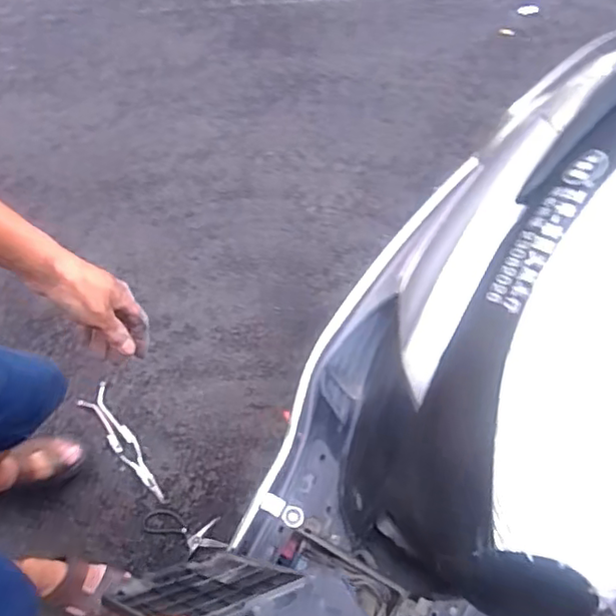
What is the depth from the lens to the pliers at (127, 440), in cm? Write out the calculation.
Edge pixels: (83, 399), (164, 504)
Actual size across the view ≈ 29.1 cm
Size in the image = √((164 - 83)² + (504 - 399)²) = 133 px
Focal length ≈ 610 px
Depth = focal length × actual size / size in the image = 610 × 29.1 / 133 = 133.5 cm
